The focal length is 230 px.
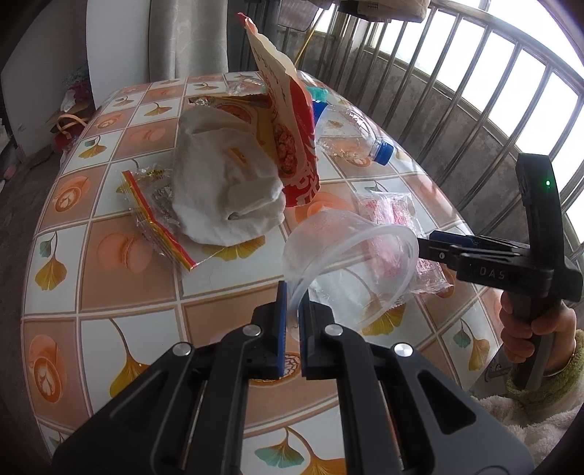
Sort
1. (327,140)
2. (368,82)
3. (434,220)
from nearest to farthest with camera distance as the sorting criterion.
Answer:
(434,220)
(327,140)
(368,82)

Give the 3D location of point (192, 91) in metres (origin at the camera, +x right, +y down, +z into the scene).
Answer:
(-0.214, -0.300, 0.372)

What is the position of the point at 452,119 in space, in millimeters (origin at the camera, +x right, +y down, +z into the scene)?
(748, -534, 758)

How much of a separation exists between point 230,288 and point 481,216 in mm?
1056

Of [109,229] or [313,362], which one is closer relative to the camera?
[313,362]

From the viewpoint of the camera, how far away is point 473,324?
0.171 metres

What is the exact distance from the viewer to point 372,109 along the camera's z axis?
111.1 centimetres

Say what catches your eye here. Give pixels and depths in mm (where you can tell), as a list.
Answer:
- desk (226, 289): 160 mm
- clear plastic cup (350, 256)

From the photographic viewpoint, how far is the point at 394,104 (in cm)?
94.6

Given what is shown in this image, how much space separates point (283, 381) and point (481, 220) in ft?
3.450

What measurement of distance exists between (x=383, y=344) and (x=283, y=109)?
20.9cm

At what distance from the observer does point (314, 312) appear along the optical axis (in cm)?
9.4

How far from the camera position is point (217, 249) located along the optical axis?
175mm

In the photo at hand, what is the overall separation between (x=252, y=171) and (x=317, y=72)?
1768 mm

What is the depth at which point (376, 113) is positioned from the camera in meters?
1.098

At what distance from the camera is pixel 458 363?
14.5 centimetres

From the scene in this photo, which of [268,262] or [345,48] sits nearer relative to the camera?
[268,262]

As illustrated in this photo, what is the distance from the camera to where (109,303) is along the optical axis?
125 millimetres
